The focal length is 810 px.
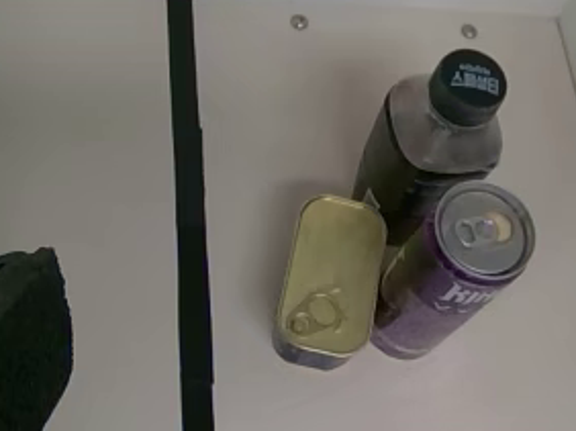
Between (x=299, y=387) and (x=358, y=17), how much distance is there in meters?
0.30

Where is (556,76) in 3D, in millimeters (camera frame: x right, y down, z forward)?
(221, -115, 642)

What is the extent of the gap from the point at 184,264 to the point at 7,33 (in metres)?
0.21

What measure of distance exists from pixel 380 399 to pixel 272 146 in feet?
0.63

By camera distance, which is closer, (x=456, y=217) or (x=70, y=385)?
(x=456, y=217)

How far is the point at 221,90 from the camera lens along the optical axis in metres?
0.58

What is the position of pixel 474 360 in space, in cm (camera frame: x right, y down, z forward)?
(12.5, 9.7, 52.7)

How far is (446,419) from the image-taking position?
50.7cm

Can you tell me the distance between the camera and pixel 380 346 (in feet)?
1.70

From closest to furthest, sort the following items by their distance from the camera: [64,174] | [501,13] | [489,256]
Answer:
[489,256], [64,174], [501,13]

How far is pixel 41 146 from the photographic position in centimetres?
54.8

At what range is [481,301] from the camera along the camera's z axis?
41.3 centimetres

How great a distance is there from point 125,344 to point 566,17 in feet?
1.44

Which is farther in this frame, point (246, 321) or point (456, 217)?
point (246, 321)

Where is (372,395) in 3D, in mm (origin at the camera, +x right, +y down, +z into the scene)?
(54, 114, 508)

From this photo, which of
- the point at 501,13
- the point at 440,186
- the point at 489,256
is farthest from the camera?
the point at 501,13

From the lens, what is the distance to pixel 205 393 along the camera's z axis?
494 millimetres

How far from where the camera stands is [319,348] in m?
0.47

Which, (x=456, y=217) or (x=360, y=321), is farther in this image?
(x=360, y=321)

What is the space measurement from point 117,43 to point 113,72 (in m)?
0.02

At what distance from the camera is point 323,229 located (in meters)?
0.50

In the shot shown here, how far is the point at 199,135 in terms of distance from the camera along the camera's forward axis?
22.36 inches

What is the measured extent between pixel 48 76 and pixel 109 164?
78 mm
